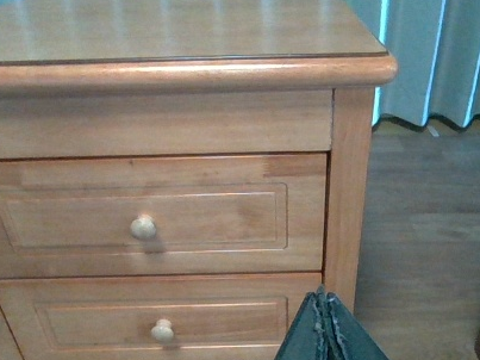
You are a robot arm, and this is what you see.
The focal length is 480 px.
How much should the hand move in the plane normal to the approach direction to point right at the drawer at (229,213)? 2.1 inches to the left and 7.5 inches down
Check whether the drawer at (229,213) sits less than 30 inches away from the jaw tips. yes
